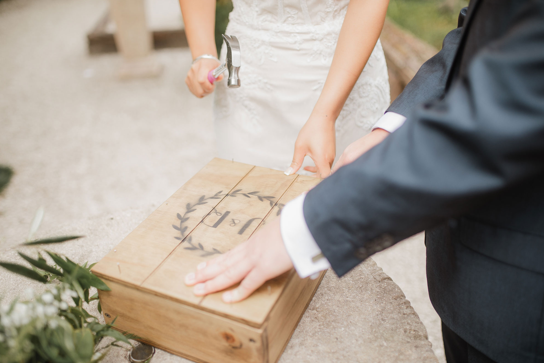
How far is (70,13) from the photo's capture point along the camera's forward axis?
21.1 ft

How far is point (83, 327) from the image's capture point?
662 mm

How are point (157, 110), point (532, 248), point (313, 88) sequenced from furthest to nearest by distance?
1. point (157, 110)
2. point (313, 88)
3. point (532, 248)

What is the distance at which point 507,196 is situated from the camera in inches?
22.1

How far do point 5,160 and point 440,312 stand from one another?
337 centimetres

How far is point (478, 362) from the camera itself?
0.71 metres

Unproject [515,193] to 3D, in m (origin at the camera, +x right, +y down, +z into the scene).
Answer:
(0.36, 0.02, 0.56)

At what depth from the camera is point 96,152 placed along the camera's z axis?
123 inches

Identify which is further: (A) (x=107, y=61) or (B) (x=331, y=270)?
(A) (x=107, y=61)

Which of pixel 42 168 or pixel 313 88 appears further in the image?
pixel 42 168

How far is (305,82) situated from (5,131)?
3.24m

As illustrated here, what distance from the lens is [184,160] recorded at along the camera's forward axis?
3.04 meters

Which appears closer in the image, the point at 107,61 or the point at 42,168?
the point at 42,168

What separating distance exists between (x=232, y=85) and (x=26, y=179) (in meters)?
2.49

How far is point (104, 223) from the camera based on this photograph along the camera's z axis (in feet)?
3.97

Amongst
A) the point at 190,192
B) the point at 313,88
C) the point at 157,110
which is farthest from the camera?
the point at 157,110

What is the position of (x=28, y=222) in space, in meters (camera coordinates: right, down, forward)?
(-1.57, 0.27, 2.42)

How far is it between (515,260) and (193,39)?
44.0 inches

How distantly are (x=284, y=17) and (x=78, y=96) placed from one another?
3.43 m

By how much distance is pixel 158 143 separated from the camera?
324 cm

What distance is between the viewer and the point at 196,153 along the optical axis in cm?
312

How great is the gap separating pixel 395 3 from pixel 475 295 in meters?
6.21

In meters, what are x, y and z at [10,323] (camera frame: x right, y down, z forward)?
(-0.39, 0.21, 0.56)
